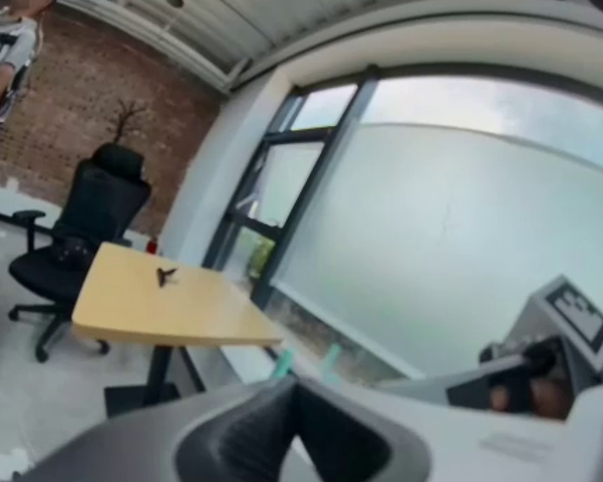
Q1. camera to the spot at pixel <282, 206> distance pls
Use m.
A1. I'd estimate 1.73 metres.

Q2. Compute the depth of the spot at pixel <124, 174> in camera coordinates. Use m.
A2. Its depth is about 1.08 metres.

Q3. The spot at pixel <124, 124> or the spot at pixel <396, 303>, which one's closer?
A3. Looks like the spot at pixel <396, 303>.

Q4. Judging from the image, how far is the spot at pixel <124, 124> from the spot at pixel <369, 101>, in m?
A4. About 2.44 metres, straight-line.

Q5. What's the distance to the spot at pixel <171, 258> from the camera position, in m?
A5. About 1.94 metres from the camera.

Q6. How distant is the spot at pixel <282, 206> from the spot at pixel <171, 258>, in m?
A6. I'd say 1.25 metres.

